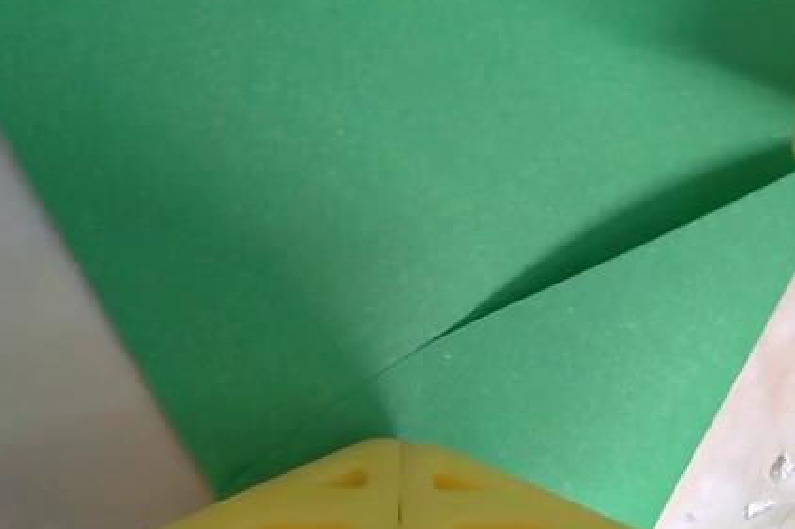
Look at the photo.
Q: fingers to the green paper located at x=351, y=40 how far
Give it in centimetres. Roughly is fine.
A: 5 centimetres
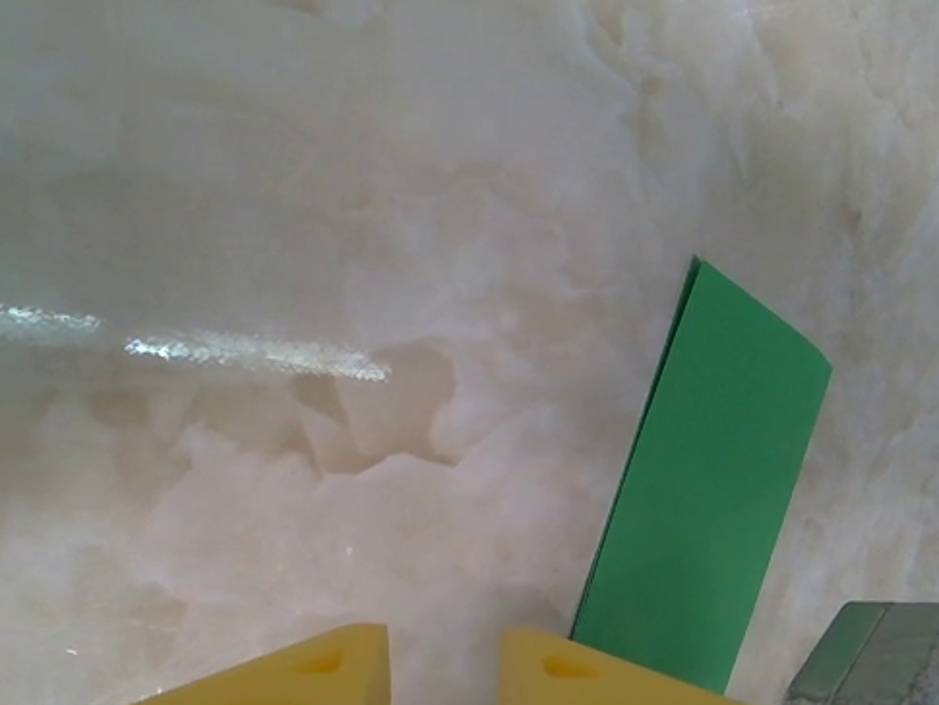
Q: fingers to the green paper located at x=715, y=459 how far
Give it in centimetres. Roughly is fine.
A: 17 centimetres
